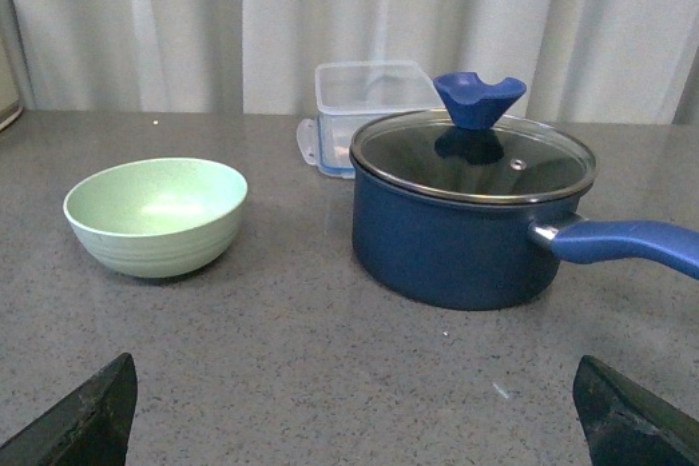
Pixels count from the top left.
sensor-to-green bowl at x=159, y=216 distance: 45.8 cm
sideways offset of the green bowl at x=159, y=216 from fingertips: 13.1 cm left
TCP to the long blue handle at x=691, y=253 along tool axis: 14.5 cm
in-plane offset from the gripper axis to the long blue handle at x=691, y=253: 18.1 cm right, 6.0 cm down
